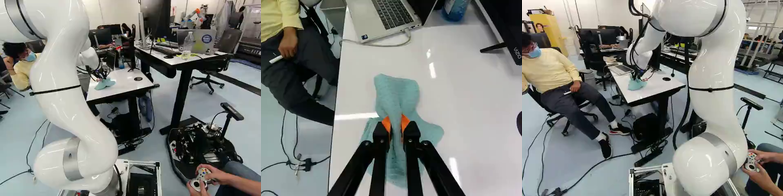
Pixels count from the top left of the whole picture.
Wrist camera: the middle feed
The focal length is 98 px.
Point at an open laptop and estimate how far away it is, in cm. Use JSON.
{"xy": [380, 18], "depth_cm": 34.1}
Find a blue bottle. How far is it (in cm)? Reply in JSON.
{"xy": [456, 10], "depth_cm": 31.3}
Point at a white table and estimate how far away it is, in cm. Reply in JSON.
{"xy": [456, 105], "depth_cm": 25.1}
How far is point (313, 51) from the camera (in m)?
0.558
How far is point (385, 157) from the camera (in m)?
0.110
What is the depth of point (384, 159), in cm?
10.4
